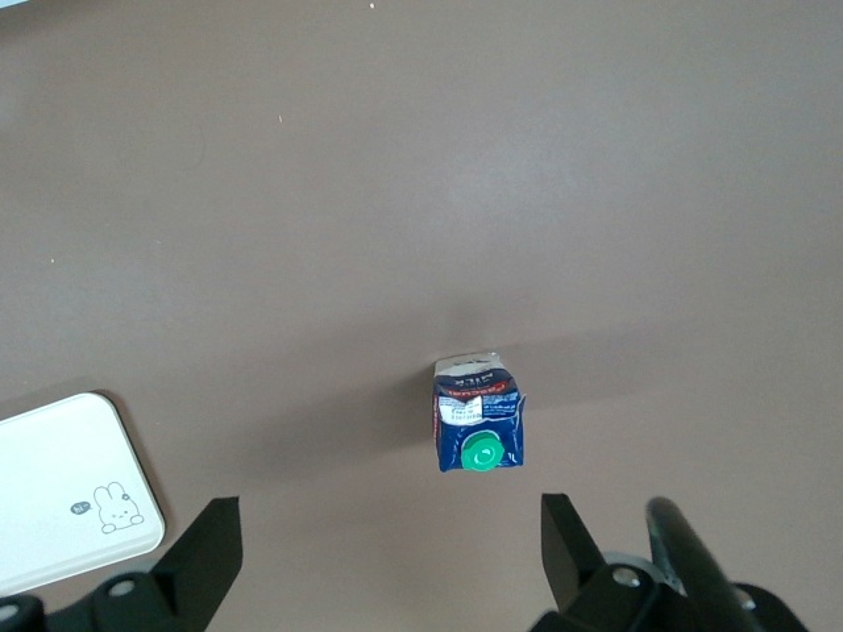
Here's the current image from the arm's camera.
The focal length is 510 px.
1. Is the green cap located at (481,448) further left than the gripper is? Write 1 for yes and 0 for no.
0
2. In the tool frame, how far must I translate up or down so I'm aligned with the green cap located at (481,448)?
Down: 2.8 in.
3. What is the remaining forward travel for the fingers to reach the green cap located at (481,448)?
9.2 in.
